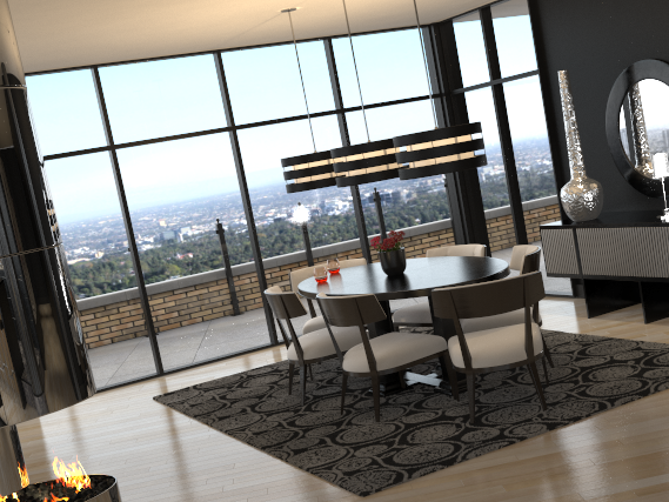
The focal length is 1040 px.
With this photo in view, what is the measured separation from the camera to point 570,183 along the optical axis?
27.1 feet

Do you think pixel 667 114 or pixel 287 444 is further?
pixel 667 114

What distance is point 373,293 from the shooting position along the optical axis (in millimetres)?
6345

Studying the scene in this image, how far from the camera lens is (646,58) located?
7890mm

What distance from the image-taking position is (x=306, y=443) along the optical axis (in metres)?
6.06

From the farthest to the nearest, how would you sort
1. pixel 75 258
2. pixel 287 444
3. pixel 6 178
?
1. pixel 75 258
2. pixel 287 444
3. pixel 6 178

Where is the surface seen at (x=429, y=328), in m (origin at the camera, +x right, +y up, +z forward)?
(0.83, -0.68, 8.99)

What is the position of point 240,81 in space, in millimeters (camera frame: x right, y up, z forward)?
(-846, 1531, 9592)

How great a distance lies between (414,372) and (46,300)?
3.92 m

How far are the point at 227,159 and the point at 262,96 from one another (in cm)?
67

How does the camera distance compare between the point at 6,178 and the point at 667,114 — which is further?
the point at 667,114

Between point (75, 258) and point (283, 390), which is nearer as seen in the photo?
point (283, 390)

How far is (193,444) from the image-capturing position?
661 cm

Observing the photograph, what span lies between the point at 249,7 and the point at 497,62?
308cm

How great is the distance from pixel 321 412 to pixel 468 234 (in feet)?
13.6

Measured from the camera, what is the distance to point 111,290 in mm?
9129

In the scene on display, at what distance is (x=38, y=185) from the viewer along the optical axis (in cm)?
393

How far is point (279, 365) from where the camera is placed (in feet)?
28.3

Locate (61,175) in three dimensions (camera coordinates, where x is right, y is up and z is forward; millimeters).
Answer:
(-2286, 626, 8958)

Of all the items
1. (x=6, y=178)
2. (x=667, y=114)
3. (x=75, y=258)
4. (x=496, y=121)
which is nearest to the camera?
(x=6, y=178)

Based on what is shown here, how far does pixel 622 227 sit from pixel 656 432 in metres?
2.82

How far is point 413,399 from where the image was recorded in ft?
21.7

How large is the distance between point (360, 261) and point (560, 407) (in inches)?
109
